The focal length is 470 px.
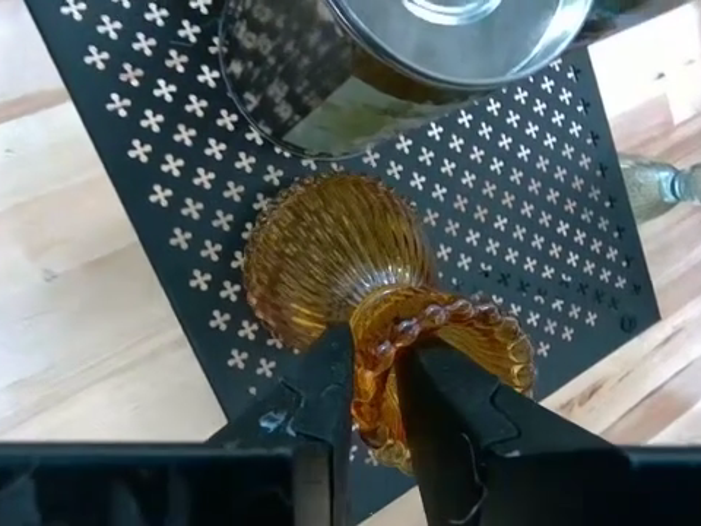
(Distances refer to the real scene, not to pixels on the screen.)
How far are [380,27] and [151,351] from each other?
0.254 m

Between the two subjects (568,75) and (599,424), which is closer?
(568,75)

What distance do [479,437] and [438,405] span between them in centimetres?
1.4

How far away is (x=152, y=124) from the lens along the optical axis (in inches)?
6.11

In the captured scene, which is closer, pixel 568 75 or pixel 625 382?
pixel 568 75

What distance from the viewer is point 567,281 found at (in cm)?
22.3

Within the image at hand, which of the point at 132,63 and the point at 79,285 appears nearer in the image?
the point at 132,63

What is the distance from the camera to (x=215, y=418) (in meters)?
0.302

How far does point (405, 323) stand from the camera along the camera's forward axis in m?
0.094

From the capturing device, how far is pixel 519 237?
8.33 inches

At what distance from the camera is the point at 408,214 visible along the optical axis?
140 millimetres

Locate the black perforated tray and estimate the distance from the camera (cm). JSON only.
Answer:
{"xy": [517, 190], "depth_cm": 20.9}

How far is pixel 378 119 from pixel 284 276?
0.164 feet

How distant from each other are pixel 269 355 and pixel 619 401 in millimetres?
391

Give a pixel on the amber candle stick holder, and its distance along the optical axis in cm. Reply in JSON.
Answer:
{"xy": [348, 278], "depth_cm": 12.2}

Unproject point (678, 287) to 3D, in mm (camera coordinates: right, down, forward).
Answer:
(306, 23, 453)

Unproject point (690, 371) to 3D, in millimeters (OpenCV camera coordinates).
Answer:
(330, 106, 470)

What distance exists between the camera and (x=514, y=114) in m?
0.206

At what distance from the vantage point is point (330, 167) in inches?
7.03
